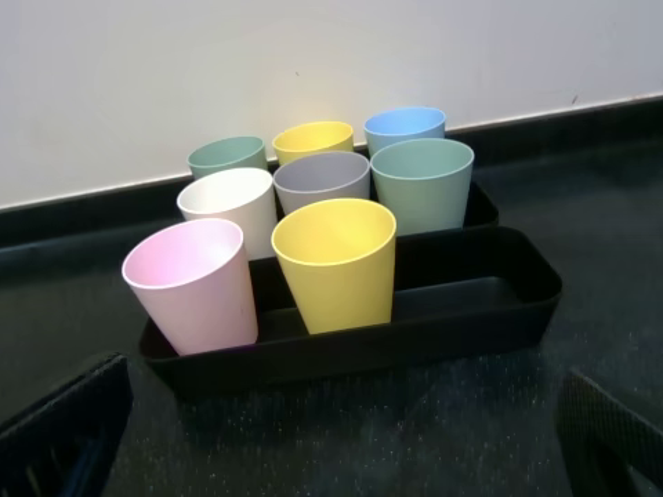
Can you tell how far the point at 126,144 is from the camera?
0.500 meters
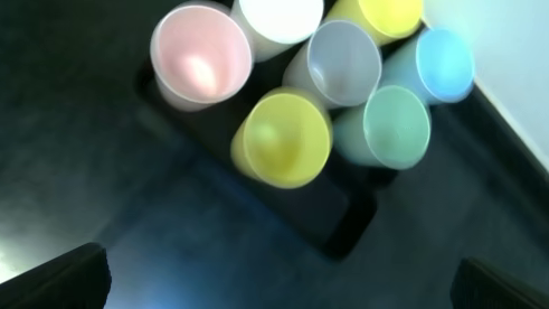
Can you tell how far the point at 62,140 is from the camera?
0.306 meters
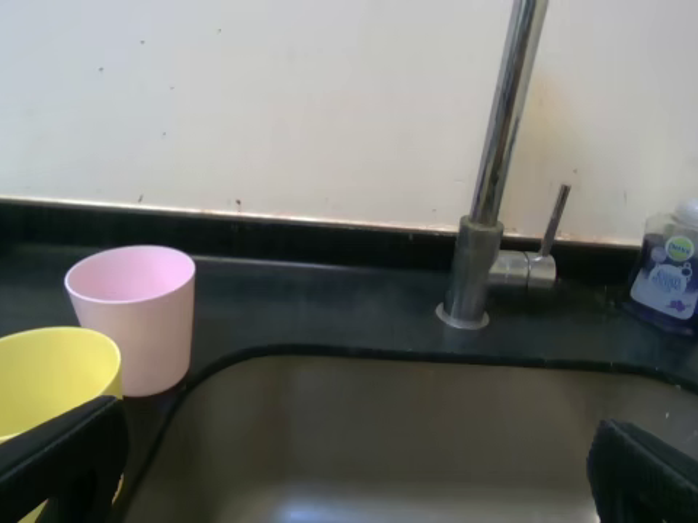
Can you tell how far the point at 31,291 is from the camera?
0.436 meters
